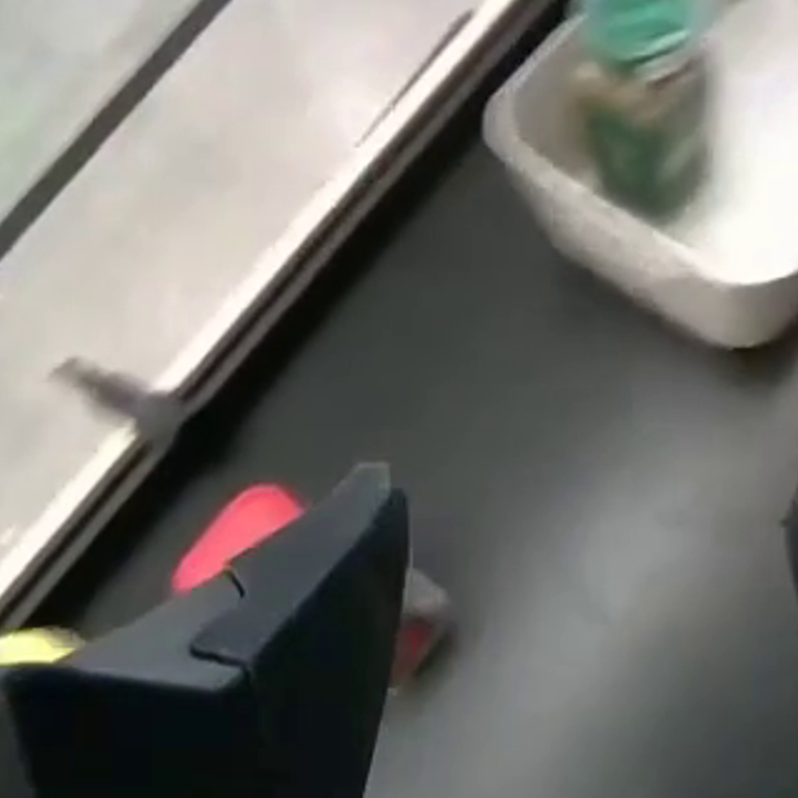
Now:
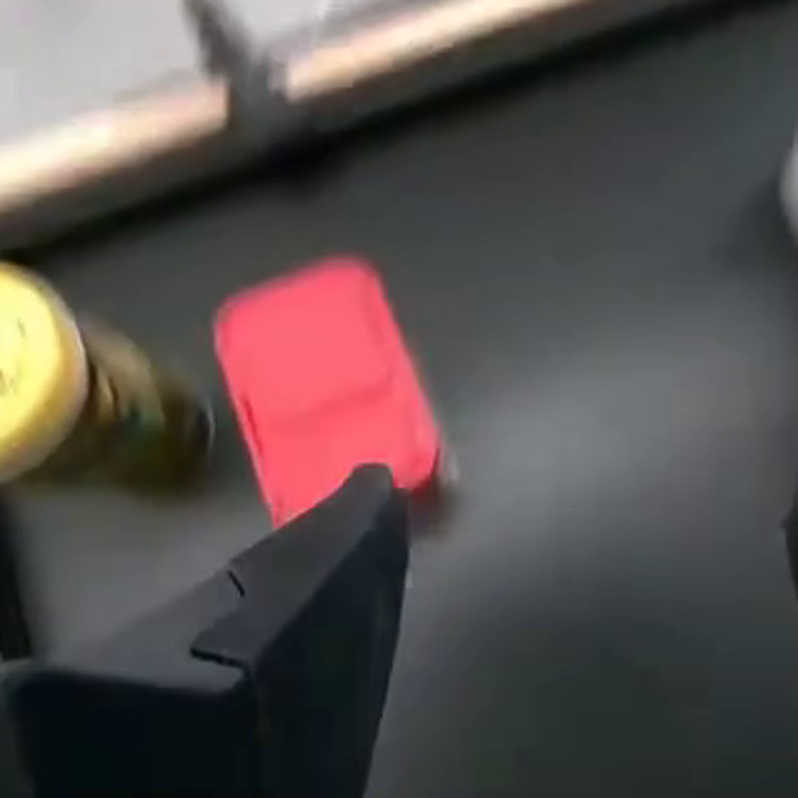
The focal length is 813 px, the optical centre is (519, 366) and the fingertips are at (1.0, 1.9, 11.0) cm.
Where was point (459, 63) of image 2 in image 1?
[281, 298]
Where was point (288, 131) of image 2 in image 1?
[185, 417]
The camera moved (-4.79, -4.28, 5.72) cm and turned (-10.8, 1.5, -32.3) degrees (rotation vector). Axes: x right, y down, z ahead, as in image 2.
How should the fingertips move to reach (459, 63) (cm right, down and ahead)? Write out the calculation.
Match in image 1: (281, 298)
Lens distortion: small
With the camera's turn undone = (281, 298) rotated by (10.8, -1.5, 32.3) degrees = (368, 15)
Parallax in x = 368 - 459 = -91 px
Pixels from centre = 368 - 519 = -151 px
Depth = (focal length * move right - pixels from centre * move ahead) / parallax = (813 * (-4.79) - (-151) * 5.72) / (-91) = (-3894.27 - (-863.72)) / (-91) = -3030.55 / (-91) = 33.3 cm
Right of the camera = (x - centre x) * depth / focal length = (459 - 519) * 33.3 / 813 = -2.5 cm
Down from the camera = (y - centre y) * depth / focal length = (63 - 366) * 33.3 / 813 = -12.4 cm
Offset = (right, down, depth) - fingertips = (-2.5, -12.4, 33.3) - (1.0, 1.9, 11.0) = (-3.5, -14.3, 22.3) cm
Between the fingers? no
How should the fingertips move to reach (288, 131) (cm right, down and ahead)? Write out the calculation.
Match in image 1: (185, 417)
Lens distortion: small
With the camera's turn undone = (185, 417) rotated by (10.8, -1.5, 32.3) degrees = (220, 70)
Parallax in x = 220 - 288 = -68 px
Pixels from centre = 220 - 519 = -299 px
Depth = (focal length * move right - pixels from centre * move ahead) / parallax = (813 * (-4.79) - (-299) * 5.72) / (-68) = (-3894.27 - (-1710.28)) / (-68) = -2183.99 / (-68) = 32.1 cm
Right of the camera = (x - centre x) * depth / focal length = (288 - 519) * 32.1 / 813 = -9.1 cm
Down from the camera = (y - centre y) * depth / focal length = (131 - 366) * 32.1 / 813 = -9.3 cm
Offset = (right, down, depth) - fingertips = (-9.1, -9.3, 32.1) - (1.0, 1.9, 11.0) = (-10.1, -11.2, 21.1) cm
Between the fingers? no
